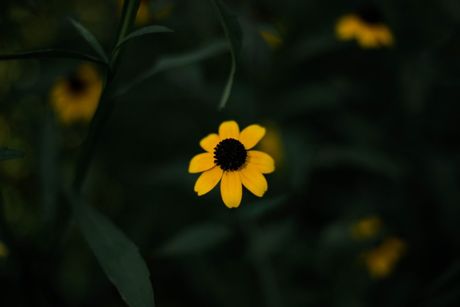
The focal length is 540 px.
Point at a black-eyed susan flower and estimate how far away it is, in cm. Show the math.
Pixel: (232, 163)
Endpoints: (199, 195), (264, 128)
Apparent size = sqrt((264 - 199)^2 + (195 - 128)^2) = 93 px
Actual size ≈ 4.5 cm
Depth = focal length * actual size / apparent size = 540 * 4.5 / 93 = 26.1 cm
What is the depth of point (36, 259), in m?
0.33
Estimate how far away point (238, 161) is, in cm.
26.7
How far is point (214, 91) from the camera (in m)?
0.43
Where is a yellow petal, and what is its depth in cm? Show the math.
Pixel: (231, 188)
Endpoints: (230, 170), (232, 207)
Apparent size = sqrt((232 - 230)^2 + (207 - 170)^2) = 37 px
Actual size ≈ 1.7 cm
Depth = focal length * actual size / apparent size = 540 * 1.7 / 37 = 24.8 cm
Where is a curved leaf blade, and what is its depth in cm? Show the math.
Pixel: (144, 32)
Endpoints: (113, 49), (169, 28)
Apparent size = sqrt((169 - 113)^2 + (49 - 28)^2) = 60 px
Actual size ≈ 2.6 cm
Depth = focal length * actual size / apparent size = 540 * 2.6 / 60 = 23.4 cm
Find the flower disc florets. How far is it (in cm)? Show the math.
Pixel: (230, 154)
Endpoints: (214, 155), (247, 153)
Apparent size = sqrt((247 - 214)^2 + (155 - 153)^2) = 33 px
Actual size ≈ 1.6 cm
Depth = focal length * actual size / apparent size = 540 * 1.6 / 33 = 26.2 cm
